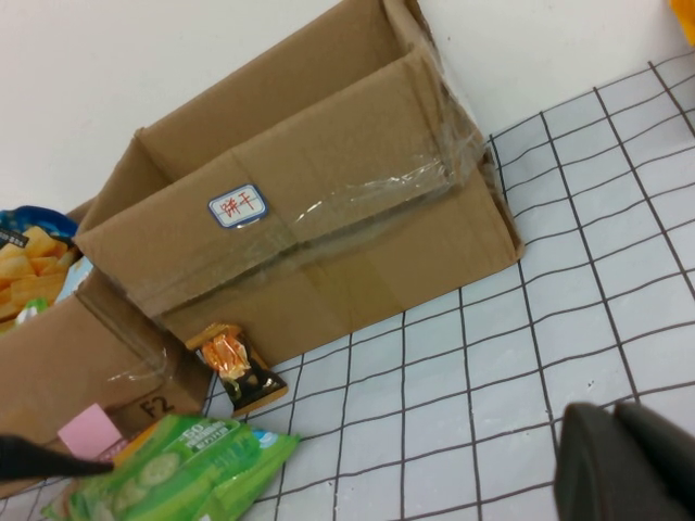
Let me know the depth of the surface at (368, 490). -> I'd estimate 16.5 inches.
Let me know the depth of the surface at (204, 497). -> I'd estimate 16.8 inches.
Let me know the depth of the surface at (377, 449). -> I'd estimate 17.3 inches.
Let me know the depth of the surface at (139, 356). -> I'd estimate 20.7 inches.
